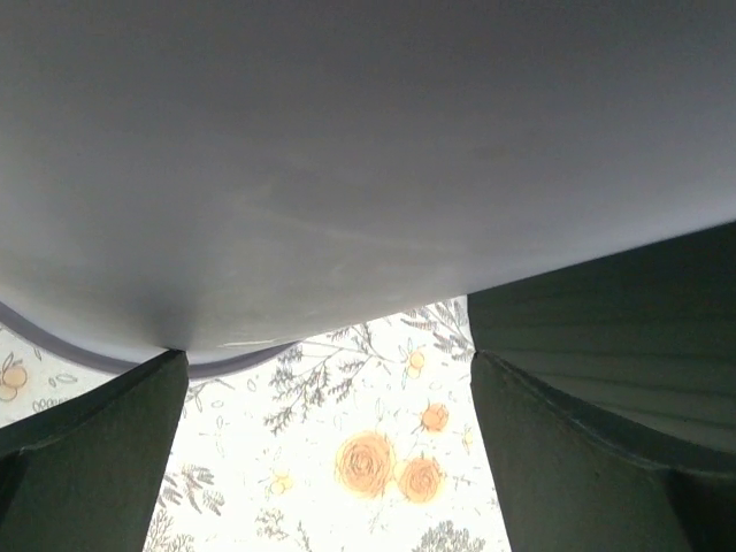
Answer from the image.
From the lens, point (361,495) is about 0.289 meters away.
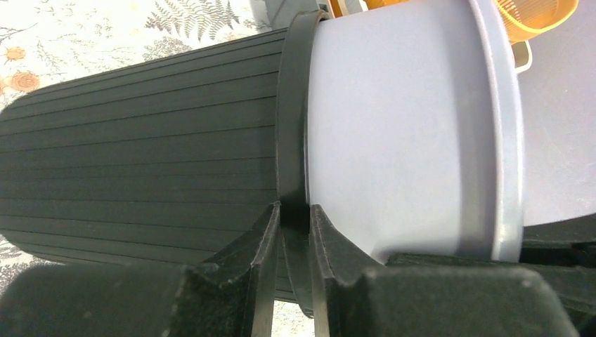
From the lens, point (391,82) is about 0.137 meters away.
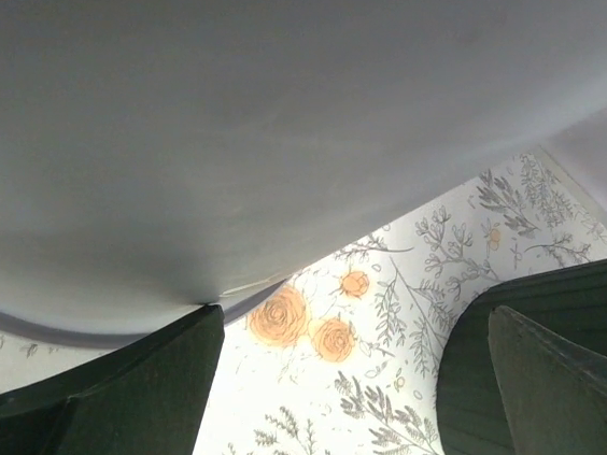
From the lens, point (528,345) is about 0.101 meters away.
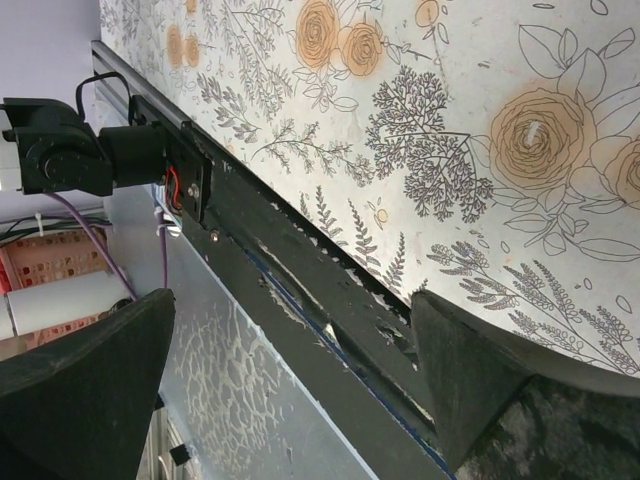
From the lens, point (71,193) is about 0.739 meters away.
